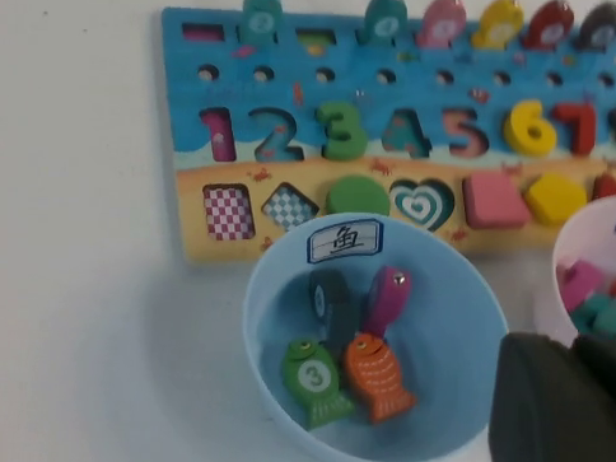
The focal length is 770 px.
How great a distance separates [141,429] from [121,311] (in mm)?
57

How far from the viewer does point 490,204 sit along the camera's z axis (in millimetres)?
419

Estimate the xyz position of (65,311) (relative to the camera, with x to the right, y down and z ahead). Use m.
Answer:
(-0.113, 0.037, 0.357)

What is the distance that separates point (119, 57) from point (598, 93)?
0.968 feet

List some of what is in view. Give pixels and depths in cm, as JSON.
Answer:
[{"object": "blue bowl", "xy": [273, 332], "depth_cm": 36.6}]

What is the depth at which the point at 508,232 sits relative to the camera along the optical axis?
0.420m

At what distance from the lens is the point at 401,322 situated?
0.381m

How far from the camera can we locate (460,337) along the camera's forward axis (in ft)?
1.224

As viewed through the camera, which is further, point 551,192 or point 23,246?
point 551,192

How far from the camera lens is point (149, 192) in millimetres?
399

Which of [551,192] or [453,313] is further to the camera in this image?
[551,192]

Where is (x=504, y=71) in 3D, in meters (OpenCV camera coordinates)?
(0.122, -0.099, 0.490)

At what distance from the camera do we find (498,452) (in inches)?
4.73

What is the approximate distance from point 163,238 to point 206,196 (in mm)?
32

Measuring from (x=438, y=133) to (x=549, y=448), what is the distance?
0.380 meters

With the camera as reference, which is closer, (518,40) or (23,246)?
(23,246)

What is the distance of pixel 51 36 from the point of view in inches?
17.32

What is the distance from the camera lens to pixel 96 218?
1.262 ft
